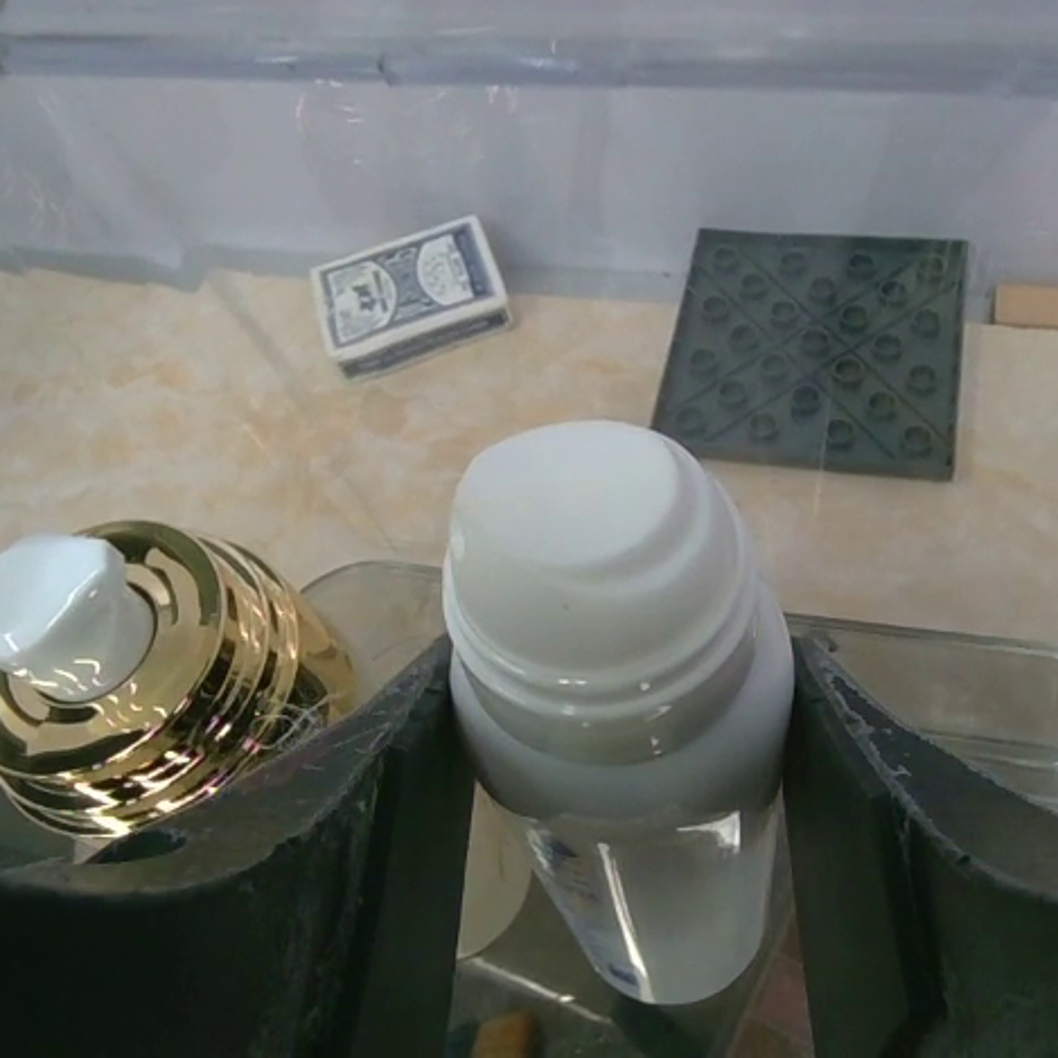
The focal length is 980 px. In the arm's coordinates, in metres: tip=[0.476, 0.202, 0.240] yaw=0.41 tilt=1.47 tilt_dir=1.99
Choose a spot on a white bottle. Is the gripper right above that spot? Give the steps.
White bottle: at (616, 628)
Spot straight below the gripper: (635, 657)
Offset right in the image ~ 0.003 m
Offset up in the image ~ -0.018 m (measured in the arm's xy plane; from this camera angle, the point appears above the landing spot)
Image right, in the arm's axes = (cos(yaw), sin(yaw)) = (cos(0.41), sin(0.41)) = (0.917, 0.399)
Image up, in the arm's axes = (-sin(yaw), cos(yaw)) = (-0.399, 0.917)
Move = offset right * image right + offset up * image up = 0.003 * (0.917, 0.399) + (-0.018) * (-0.399, 0.917) = (0.010, -0.015) m
Goal = tip + move = (0.476, 0.202) + (0.010, -0.015) = (0.486, 0.187) m
Length of the move = sqrt(0.010**2 + (-0.015)**2) = 0.018 m
Lined up (within 0.02 m)? 0.018 < 0.02, so yes
